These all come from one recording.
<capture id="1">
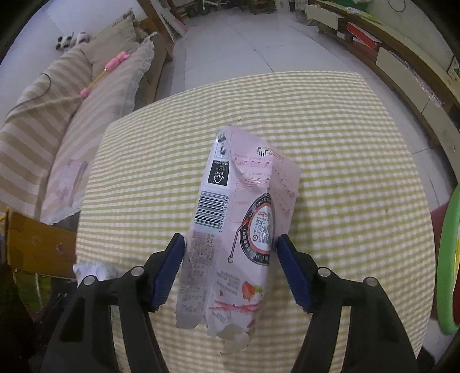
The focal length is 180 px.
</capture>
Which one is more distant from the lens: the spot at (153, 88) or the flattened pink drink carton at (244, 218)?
The spot at (153, 88).
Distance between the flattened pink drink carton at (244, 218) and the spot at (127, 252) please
164 millimeters.
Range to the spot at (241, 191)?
108 millimeters.
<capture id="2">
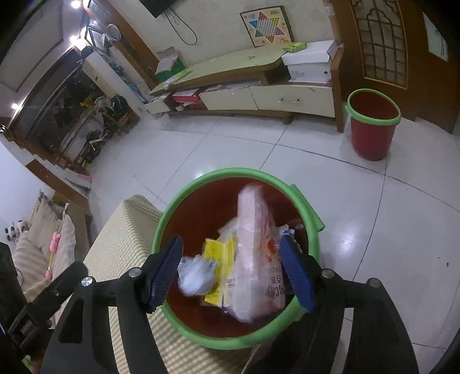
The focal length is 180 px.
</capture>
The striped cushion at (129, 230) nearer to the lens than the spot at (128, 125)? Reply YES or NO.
YES.
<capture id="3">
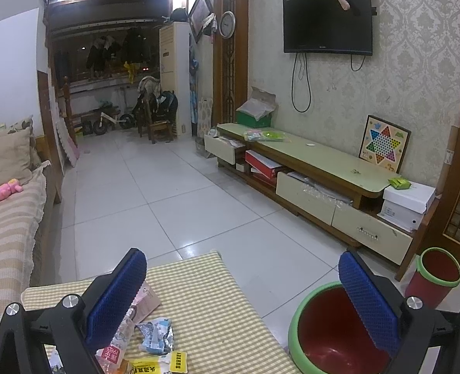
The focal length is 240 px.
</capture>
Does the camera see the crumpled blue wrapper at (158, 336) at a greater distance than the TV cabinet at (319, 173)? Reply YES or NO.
NO.
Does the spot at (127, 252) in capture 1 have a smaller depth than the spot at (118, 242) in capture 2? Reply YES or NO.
YES.
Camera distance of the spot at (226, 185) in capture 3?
1967 millimeters.
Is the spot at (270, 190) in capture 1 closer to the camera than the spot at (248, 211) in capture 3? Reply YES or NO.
YES.
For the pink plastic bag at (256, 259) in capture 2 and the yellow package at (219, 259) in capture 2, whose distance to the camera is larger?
The yellow package.
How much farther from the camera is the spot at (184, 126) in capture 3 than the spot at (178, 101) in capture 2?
1852 millimeters.
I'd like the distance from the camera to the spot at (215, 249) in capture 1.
102 millimeters.
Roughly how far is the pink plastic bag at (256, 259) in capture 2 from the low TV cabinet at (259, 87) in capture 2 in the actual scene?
931 millimeters.
